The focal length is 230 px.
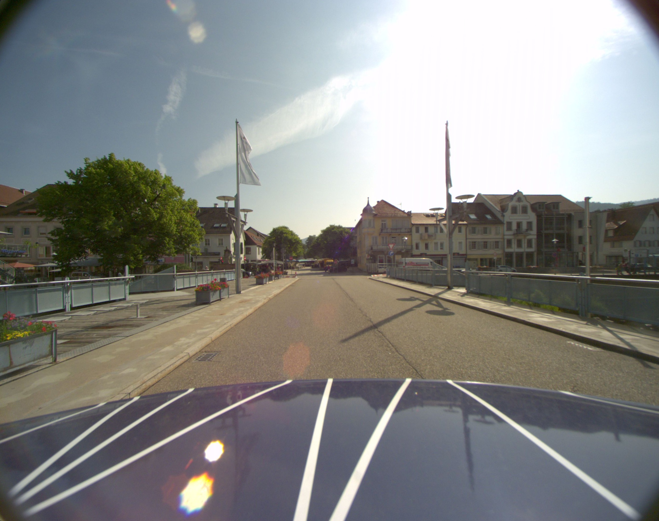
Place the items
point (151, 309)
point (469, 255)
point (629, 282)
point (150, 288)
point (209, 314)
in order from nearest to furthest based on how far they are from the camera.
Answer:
point (209, 314) → point (151, 309) → point (150, 288) → point (629, 282) → point (469, 255)

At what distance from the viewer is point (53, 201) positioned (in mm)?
19944

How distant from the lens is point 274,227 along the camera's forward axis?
4868 centimetres

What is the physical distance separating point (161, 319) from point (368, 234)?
3868cm

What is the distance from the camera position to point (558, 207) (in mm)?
47919

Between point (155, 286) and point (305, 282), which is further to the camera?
point (305, 282)

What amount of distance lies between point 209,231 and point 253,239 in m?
15.5

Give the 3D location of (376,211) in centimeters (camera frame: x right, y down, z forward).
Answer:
(869, -974, 4393)

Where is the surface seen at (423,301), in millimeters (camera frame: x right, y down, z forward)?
(3938, 1607, 9839)

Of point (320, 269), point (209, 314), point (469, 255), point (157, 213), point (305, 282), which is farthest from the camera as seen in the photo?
point (320, 269)

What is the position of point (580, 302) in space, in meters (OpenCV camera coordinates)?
(6.33, 1.00, 5.87)

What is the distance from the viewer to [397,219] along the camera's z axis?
4355 cm

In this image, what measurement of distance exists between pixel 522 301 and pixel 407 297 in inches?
165

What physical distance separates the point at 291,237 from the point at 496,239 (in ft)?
132

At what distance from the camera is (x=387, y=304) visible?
30.1 ft

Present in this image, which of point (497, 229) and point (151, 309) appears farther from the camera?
point (497, 229)

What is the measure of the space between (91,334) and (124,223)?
2147cm

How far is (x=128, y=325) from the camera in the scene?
6.22 meters

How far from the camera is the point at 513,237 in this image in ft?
150

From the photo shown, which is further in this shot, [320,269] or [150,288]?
[320,269]

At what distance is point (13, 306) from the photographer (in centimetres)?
618

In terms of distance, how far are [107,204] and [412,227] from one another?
1668 inches

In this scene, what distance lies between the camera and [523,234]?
147ft
